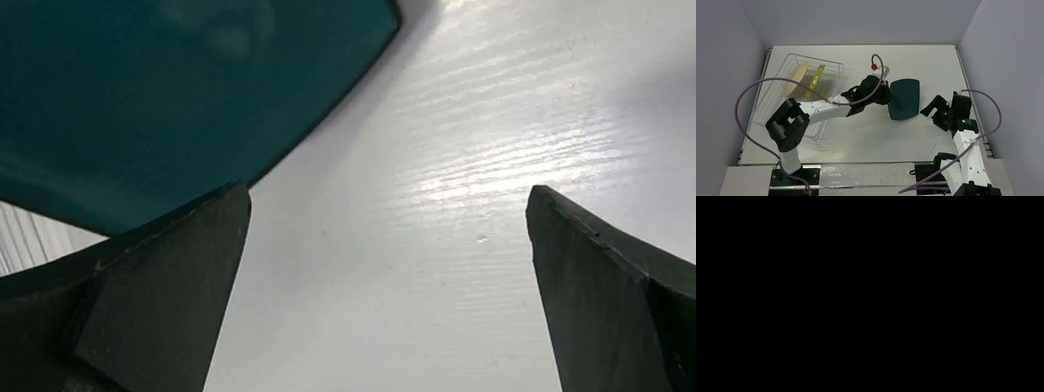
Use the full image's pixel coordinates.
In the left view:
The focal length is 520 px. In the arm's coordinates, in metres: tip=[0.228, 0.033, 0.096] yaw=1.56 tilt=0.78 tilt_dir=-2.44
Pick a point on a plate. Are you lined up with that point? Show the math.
Plate: pixel (145, 13)
Spot straight below the gripper: (505, 121)
Error right in the image ≈ -0.113 m
Error up in the image ≈ 0.046 m
Image right, in the arm's axes = (cos(yaw), sin(yaw)) = (cos(1.56), sin(1.56)) = (0.011, 1.000)
Image up, in the arm's axes = (-sin(yaw), cos(yaw)) = (-1.000, 0.011)
Move = error right × image right + error up × image up = -0.113 × (0.011, 1.000) + 0.046 × (-1.000, 0.011) = (-0.047, -0.112) m
Target = tip + move = (0.228, 0.033) + (-0.047, -0.112) = (0.181, -0.079) m
Distance to move = √((-0.047)² + (-0.112)²) = 0.121 m
Lined up (within 0.02 m)? 0.121 ≥ 0.02, so no
